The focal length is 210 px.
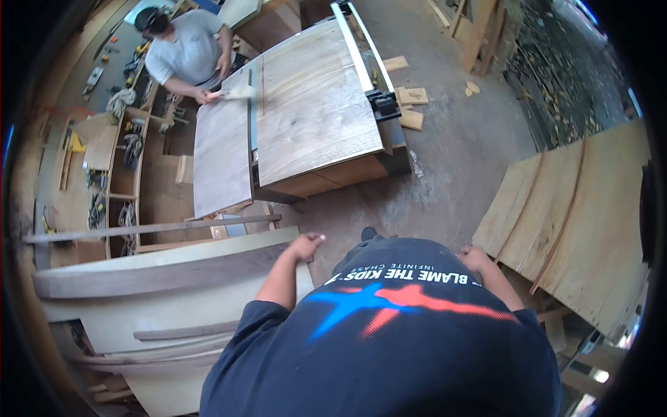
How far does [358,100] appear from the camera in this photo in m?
0.584

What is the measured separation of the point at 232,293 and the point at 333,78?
133.9 cm

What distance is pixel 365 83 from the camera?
1.665 ft

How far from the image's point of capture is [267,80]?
0.738 metres

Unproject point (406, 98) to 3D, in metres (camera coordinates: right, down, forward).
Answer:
(0.568, -0.852, 1.314)

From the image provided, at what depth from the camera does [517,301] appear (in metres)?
0.314

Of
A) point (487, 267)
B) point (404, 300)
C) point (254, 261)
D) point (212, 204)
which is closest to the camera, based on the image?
point (404, 300)

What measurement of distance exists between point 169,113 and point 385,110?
2.167 meters

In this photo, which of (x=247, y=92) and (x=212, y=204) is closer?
(x=247, y=92)

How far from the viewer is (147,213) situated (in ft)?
4.527

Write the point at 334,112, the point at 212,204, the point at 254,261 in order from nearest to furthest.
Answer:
the point at 334,112
the point at 212,204
the point at 254,261

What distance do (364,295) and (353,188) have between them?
130.8 cm

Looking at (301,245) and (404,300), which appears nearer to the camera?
(404,300)

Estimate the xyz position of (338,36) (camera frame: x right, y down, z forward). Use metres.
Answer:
(0.039, -0.704, 0.621)

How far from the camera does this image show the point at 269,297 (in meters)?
0.427

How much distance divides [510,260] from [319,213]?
4.303ft

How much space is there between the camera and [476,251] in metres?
0.526

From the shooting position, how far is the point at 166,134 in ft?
5.657

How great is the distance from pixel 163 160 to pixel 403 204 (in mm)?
2093

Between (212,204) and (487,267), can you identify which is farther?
(212,204)

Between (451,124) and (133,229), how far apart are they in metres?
2.492

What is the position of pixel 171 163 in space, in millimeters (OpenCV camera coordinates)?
(-1503, -491, 1593)

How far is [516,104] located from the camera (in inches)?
38.01
